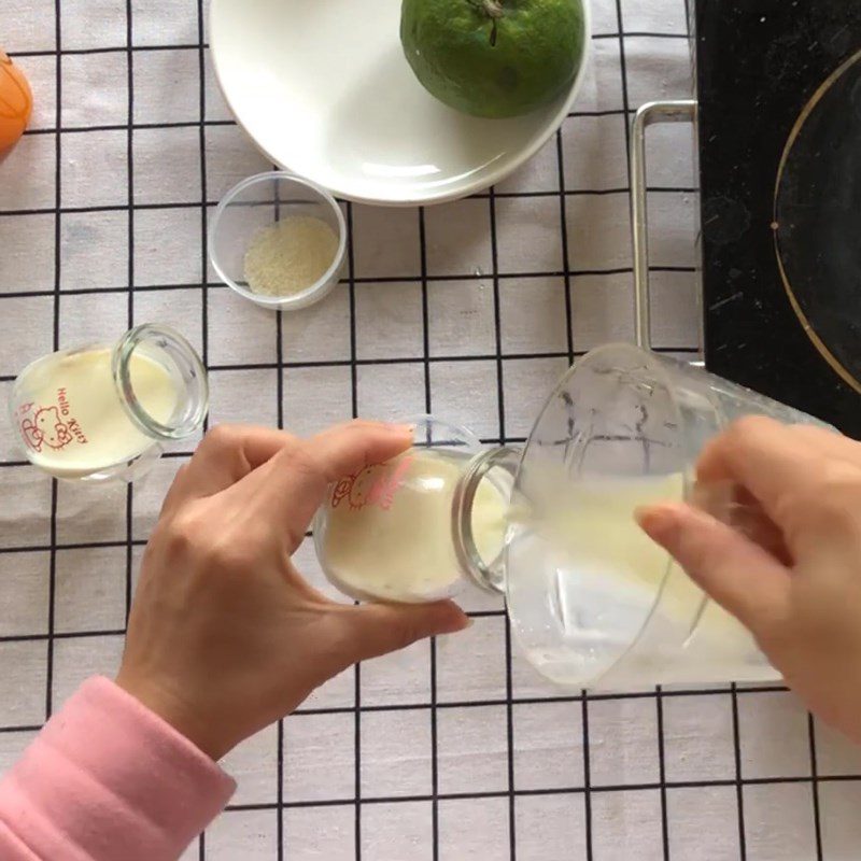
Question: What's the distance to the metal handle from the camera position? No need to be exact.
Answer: Estimated at 652 mm.

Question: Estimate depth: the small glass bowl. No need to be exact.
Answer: Roughly 719 mm from the viewpoint.

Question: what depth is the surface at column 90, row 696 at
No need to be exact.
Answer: Its depth is about 563 mm.

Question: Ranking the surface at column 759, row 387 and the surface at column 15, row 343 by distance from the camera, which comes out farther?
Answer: The surface at column 15, row 343, I'd say.

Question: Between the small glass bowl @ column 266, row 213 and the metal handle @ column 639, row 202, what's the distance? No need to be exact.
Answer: 184 mm

